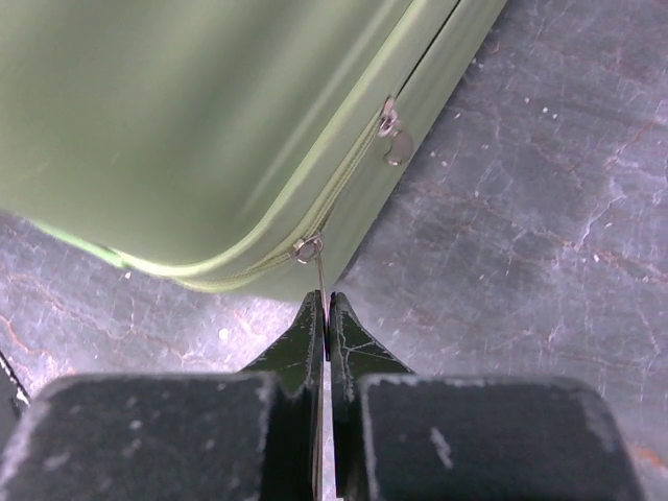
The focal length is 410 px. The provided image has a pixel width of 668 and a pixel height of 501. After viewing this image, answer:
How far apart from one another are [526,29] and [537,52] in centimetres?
2.0

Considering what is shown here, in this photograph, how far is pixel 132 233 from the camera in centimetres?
10.0

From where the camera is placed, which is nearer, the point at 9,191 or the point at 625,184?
the point at 9,191

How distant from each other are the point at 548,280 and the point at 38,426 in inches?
10.35

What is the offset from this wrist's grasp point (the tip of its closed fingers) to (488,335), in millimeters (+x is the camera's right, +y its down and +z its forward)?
(96, 34, 98)

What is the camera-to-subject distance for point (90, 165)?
84mm

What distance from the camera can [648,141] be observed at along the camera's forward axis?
0.247 meters

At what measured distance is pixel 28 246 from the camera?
0.351m

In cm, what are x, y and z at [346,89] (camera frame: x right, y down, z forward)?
(0.4, -5.0, 12.4)

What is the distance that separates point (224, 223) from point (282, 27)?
52 mm

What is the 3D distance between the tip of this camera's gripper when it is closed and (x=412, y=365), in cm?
12.8

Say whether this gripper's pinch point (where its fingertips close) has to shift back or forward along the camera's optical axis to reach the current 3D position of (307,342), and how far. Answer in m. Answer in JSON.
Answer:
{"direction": "back", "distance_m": 0.055}

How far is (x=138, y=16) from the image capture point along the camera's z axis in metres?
0.080

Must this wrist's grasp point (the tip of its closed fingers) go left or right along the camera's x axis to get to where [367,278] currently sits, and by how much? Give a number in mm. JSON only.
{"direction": "right", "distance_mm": 24}

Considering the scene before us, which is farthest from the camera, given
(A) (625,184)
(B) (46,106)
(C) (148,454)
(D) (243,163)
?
(A) (625,184)

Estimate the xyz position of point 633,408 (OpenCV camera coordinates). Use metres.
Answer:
(0.164, 0.086, 0.222)

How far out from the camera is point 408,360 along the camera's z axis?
255 mm

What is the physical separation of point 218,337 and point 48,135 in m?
0.229

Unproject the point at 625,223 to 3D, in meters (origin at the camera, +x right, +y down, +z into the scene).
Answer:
(0.175, -0.017, 0.241)

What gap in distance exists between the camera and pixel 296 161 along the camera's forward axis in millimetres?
122

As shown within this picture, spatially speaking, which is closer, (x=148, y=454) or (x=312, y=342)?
(x=148, y=454)

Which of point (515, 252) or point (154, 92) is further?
point (515, 252)

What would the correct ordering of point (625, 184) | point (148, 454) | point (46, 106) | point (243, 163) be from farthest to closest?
point (625, 184), point (243, 163), point (46, 106), point (148, 454)

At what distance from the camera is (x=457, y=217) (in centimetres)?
26.6

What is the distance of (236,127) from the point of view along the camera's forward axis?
103 millimetres

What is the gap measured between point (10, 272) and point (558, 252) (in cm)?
43.1

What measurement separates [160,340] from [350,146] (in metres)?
0.235
